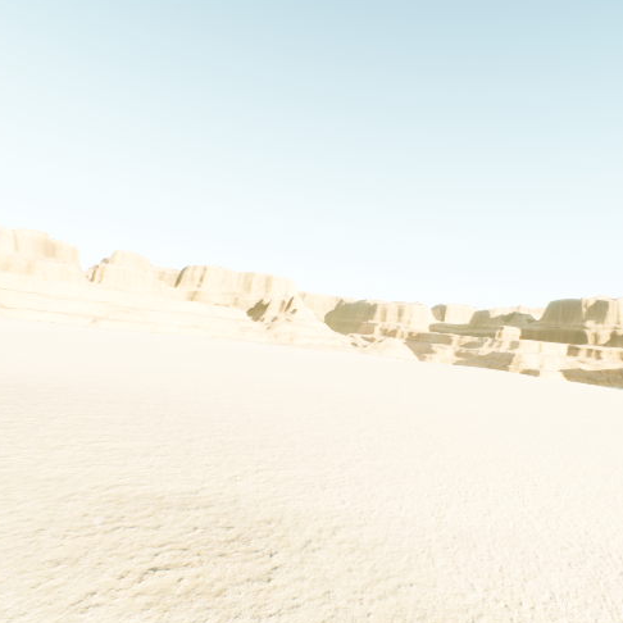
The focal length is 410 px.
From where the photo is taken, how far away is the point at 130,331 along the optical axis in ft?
262

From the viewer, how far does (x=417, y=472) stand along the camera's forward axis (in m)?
12.8

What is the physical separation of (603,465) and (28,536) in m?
19.4

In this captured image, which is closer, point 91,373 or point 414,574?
point 414,574

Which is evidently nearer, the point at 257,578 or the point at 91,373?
the point at 257,578

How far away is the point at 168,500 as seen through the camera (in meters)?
9.08

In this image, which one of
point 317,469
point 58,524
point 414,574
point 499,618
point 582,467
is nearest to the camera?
point 499,618

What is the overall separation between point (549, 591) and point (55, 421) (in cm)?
1520

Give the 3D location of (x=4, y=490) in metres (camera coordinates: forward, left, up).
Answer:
(8.86, 6.45, -3.83)

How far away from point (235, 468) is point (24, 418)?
8.22m

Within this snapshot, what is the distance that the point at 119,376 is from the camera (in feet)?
85.5

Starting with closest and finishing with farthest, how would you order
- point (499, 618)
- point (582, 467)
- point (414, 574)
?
point (499, 618) < point (414, 574) < point (582, 467)

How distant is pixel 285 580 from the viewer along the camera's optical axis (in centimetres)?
651

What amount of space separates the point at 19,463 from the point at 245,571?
7196 mm

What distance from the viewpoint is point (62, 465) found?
1052cm

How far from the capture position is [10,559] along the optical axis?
21.3ft

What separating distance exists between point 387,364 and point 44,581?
70.5 metres

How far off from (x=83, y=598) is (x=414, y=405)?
941 inches

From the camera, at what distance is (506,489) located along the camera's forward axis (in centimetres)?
1203

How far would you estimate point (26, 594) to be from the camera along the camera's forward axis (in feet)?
18.8

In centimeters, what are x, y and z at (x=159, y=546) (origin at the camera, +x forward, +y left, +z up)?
(719, 266, -420)

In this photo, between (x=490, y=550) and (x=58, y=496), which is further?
(x=58, y=496)

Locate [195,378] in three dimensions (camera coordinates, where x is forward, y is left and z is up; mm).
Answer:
(28577, 7897, -4815)
